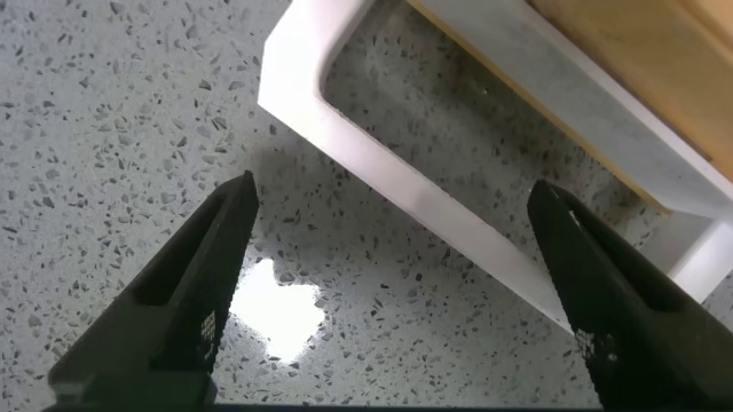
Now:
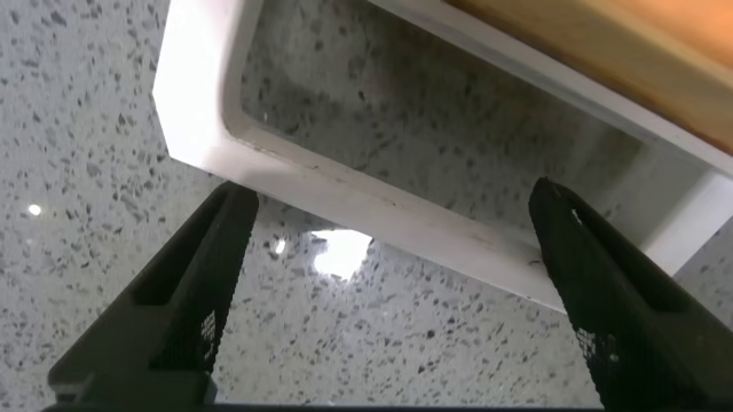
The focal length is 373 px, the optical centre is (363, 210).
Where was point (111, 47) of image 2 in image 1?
[86, 230]
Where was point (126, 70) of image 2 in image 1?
[93, 249]
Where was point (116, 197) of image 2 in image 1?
[48, 347]
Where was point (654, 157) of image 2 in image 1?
[516, 388]
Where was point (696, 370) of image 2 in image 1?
on the gripper
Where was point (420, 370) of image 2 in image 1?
out of view
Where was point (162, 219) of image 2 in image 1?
hidden
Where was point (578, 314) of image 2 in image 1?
on the gripper
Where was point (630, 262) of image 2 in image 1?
on the gripper
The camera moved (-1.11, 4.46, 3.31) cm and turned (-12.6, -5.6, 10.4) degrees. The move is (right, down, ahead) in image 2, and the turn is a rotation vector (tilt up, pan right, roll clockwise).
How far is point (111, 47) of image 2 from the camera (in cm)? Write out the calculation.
In image 1: (86, 230)
Lens distortion: small
With the camera's turn undone = (86, 230) rotated by (12.6, 5.6, -10.4) degrees = (139, 193)
Shift in y = 193 - 47 = 146 px
Pixels from centre = 193 - 210 = -17 px
Depth = (focal length · move down - pixels from centre · move ahead) / shift = (373 · 4.46 - (-17) · 3.31) / 146 = (1663.58 - (-56.27)) / 146 = 1719.85 / 146 = 11.8 cm
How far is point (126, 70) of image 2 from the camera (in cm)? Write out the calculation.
In image 1: (93, 249)
Lens distortion: small
With the camera's turn undone = (93, 249) rotated by (12.6, 5.6, -10.4) degrees = (151, 209)
Shift in y = 209 - 70 = 139 px
Pixels from centre = 209 - 210 = -1 px
Depth = (focal length · move down - pixels from centre · move ahead) / shift = (373 · 4.46 - (-1) · 3.31) / 139 = (1663.58 - (-3.31)) / 139 = 1666.89 / 139 = 12.0 cm
